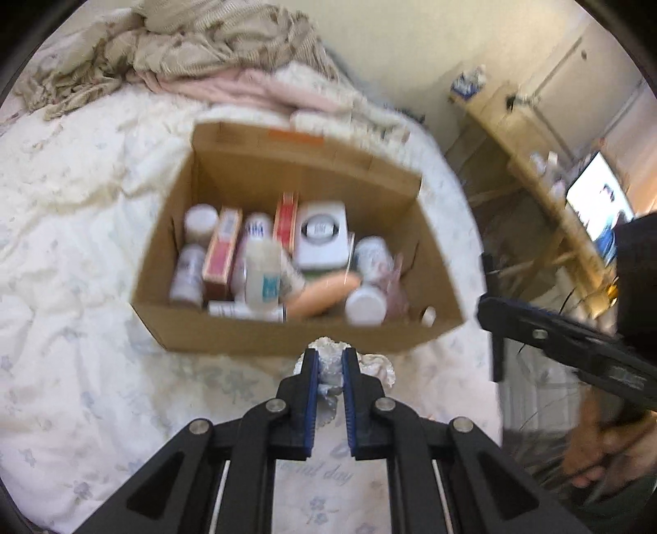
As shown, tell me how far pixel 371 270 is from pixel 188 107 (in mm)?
505

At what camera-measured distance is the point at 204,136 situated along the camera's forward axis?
0.217 meters

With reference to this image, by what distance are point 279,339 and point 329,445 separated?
0.123 meters

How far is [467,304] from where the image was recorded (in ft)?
1.299

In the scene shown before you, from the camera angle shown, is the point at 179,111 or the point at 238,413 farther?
the point at 179,111

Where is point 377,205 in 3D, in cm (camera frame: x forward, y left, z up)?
(32.7, -6.5, 10.6)

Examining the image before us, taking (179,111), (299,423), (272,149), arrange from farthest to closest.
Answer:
(179,111)
(272,149)
(299,423)

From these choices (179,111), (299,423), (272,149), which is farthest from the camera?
(179,111)

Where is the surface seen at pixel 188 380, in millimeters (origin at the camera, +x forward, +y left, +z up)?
(199, 132, -90)

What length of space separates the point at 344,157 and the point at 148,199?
0.864 ft

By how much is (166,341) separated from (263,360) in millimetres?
97

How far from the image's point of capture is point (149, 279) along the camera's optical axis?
154mm

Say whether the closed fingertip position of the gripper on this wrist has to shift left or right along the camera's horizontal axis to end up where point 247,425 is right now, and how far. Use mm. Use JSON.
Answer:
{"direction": "left", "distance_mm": 24}

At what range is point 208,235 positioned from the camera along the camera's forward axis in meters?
0.229

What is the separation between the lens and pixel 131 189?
0.250 metres

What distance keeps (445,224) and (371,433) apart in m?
0.504

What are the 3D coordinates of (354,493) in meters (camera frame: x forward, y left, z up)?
(0.198, -0.026, -0.219)

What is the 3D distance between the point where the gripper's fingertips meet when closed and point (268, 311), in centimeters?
9.6

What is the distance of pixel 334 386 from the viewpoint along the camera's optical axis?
0.359 feet

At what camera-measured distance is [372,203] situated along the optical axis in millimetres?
325

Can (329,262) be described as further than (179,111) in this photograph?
No

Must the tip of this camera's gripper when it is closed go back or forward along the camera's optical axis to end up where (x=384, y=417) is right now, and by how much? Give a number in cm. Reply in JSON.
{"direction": "back", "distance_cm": 6.0}

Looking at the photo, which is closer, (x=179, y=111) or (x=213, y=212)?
(x=213, y=212)

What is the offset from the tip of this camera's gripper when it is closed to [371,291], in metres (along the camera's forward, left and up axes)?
(0.110, -0.041, 0.028)

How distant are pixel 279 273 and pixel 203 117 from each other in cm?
40.7

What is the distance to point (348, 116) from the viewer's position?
531 mm

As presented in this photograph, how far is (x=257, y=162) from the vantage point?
0.808ft
